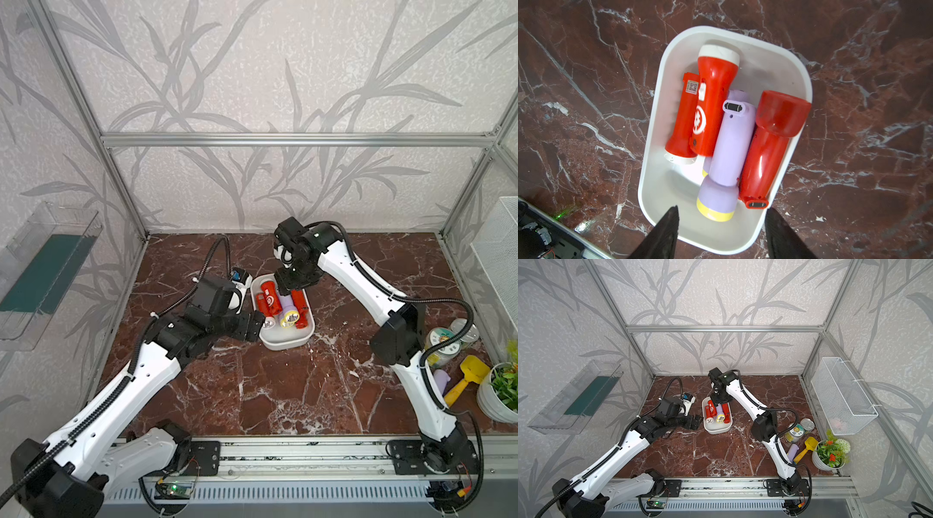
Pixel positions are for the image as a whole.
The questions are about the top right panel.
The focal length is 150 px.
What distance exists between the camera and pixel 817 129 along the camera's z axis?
0.692 ft

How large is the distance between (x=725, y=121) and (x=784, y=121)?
59 mm

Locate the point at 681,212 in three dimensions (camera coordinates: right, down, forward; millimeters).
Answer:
(-62, 120, 229)

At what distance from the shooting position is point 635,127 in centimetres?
25.1

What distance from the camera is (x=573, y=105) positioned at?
261 millimetres

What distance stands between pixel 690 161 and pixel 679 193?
3.26 inches

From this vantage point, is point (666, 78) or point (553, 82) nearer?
point (666, 78)

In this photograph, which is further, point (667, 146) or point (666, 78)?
point (667, 146)

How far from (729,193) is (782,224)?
3.34 inches

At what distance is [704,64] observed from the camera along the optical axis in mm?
162

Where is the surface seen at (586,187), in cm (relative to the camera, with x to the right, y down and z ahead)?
(-26.8, 10.7, 29.1)

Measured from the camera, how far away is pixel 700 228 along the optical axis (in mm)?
216

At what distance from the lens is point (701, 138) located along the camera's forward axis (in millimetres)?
173

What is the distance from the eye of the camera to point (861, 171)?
213 mm

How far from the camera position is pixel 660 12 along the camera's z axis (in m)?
0.212

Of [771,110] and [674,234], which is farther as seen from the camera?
[771,110]

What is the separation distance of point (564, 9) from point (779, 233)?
0.391 m
